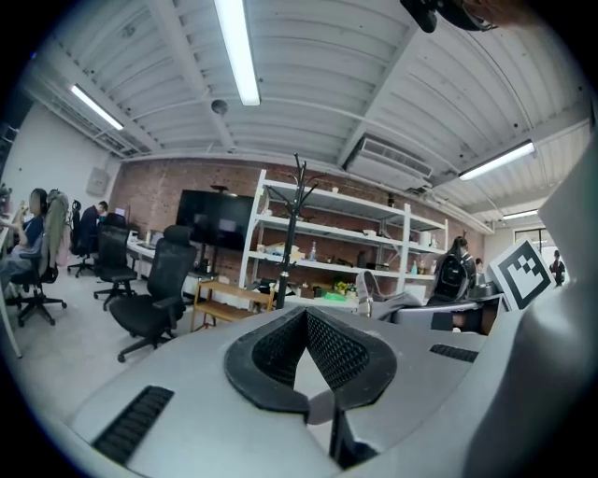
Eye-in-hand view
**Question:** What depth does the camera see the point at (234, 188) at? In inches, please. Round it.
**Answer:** 84 inches

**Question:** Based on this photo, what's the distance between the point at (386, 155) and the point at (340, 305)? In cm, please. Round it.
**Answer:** 208 centimeters

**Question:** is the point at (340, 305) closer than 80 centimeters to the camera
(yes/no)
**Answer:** no

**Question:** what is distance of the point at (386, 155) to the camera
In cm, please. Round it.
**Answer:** 164 centimeters

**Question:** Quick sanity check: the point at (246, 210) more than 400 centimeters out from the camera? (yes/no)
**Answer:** no

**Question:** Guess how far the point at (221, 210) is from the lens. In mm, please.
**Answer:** 1664 millimeters

